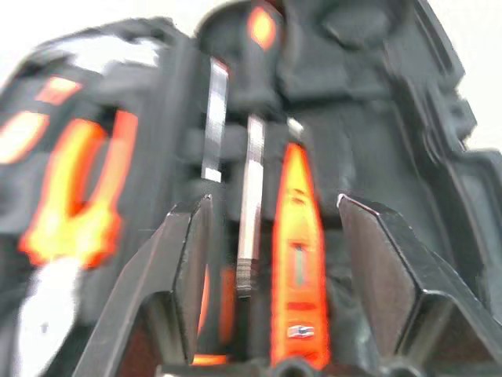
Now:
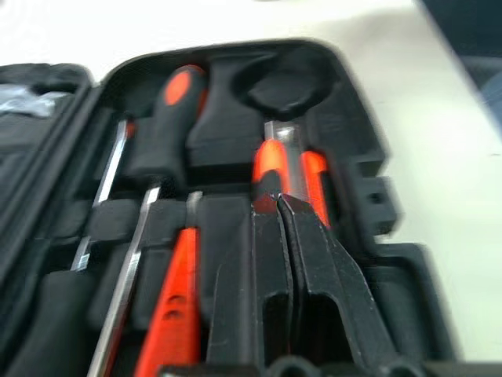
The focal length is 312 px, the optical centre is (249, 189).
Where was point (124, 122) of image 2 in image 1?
[216, 63]
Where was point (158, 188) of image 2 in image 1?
[260, 116]
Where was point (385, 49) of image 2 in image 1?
out of view
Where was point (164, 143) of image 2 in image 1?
[261, 78]
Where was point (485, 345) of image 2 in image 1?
out of view
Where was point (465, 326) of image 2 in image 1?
out of view
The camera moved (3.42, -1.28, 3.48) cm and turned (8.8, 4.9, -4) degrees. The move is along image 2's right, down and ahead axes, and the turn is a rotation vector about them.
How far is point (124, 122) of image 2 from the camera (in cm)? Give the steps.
In image 1: (216, 63)
Lens distortion: small
With the camera's turn undone = (216, 63) rotated by (-8.8, -4.9, 4) degrees = (198, 112)
Disparity in x = 198 - 124 = 74 px
Pixels from centre = 198 - 249 = -51 px
Depth = (focal length × move right - pixels from centre × move ahead) / disparity = (312 × 3.42 - (-51) × 3.48) / 74 = (1067.04 - (-177.48)) / 74 = 1244.52 / 74 = 16.8 cm
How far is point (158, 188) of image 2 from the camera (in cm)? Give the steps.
In image 1: (260, 116)
Lens distortion: small
With the camera's turn undone = (260, 116) rotated by (-8.8, -4.9, 4) degrees = (237, 165)
Disparity in x = 237 - 158 = 79 px
Pixels from centre = 237 - 249 = -12 px
Depth = (focal length × move right - pixels from centre × move ahead) / disparity = (312 × 3.42 - (-12) × 3.48) / 79 = (1067.04 - (-41.76)) / 79 = 1108.8 / 79 = 14.0 cm
